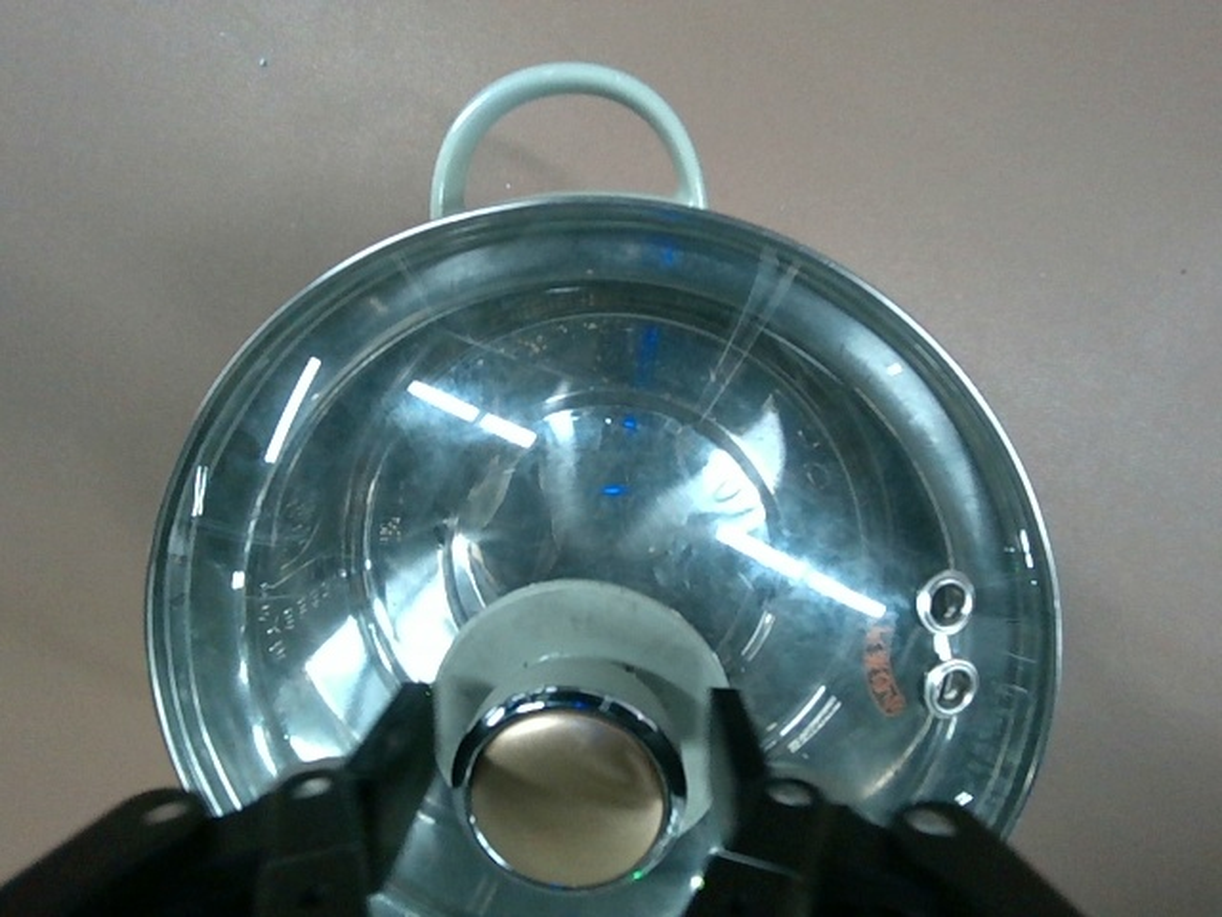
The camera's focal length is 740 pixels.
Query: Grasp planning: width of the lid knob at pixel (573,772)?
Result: about 0.039 m
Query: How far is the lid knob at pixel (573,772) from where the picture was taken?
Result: about 0.142 m
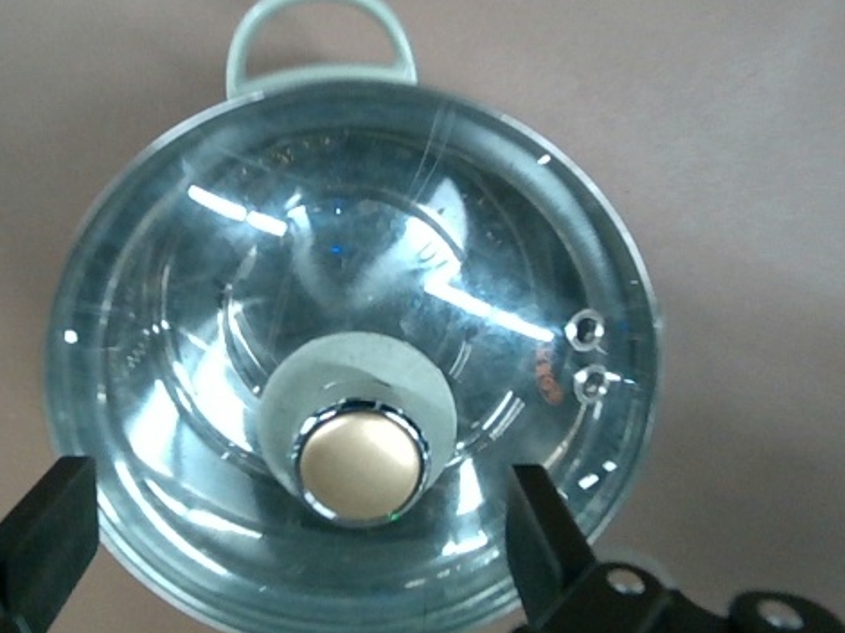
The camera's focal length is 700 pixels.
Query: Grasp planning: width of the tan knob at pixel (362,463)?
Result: about 0.039 m
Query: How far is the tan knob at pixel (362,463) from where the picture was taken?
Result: about 0.217 m
